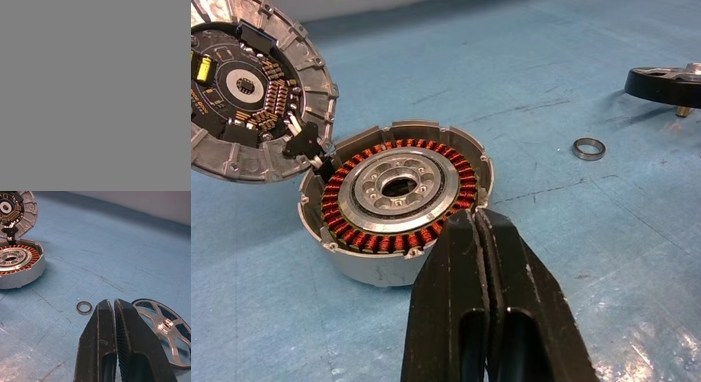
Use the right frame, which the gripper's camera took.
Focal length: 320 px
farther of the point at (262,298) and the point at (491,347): point at (262,298)
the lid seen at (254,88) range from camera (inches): 6.2
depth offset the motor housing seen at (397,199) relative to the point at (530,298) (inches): 3.6
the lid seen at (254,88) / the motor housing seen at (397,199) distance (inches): 3.6
